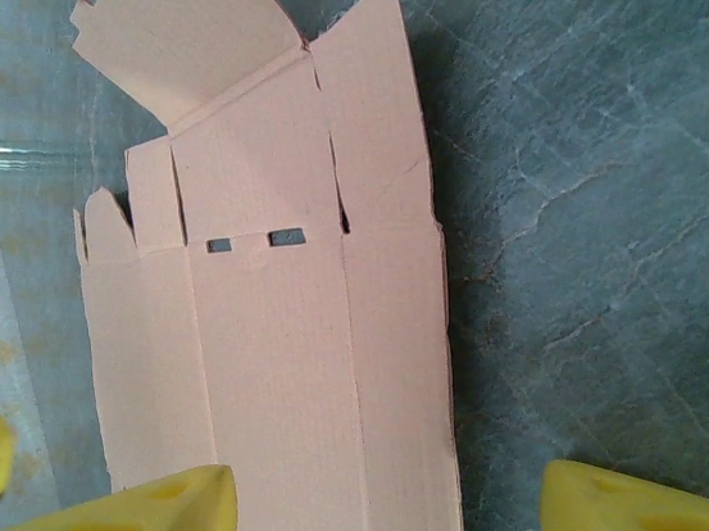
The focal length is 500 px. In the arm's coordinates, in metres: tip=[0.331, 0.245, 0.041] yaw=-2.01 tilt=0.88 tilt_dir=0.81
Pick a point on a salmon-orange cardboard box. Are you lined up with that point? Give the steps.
Salmon-orange cardboard box: at (266, 299)
Going straight down, the gripper lands at: (463, 446)
Gap right in the image ~ -0.079 m
Gap up in the image ~ 0.019 m
Image right, in the arm's axes = (cos(yaw), sin(yaw)) = (cos(-2.01), sin(-2.01)) = (-0.425, -0.905)
Image up, in the arm's axes = (-sin(yaw), cos(yaw)) = (0.905, -0.425)
Move = gap right * image right + gap up * image up = -0.079 * (-0.425, -0.905) + 0.019 * (0.905, -0.425) = (0.051, 0.063) m
Target = tip + move = (0.331, 0.245) + (0.051, 0.063) = (0.382, 0.308) m
Length of the move = sqrt(0.051**2 + 0.063**2) = 0.081 m
Lined up (within 0.02 m)? 0.081 >= 0.02, so no
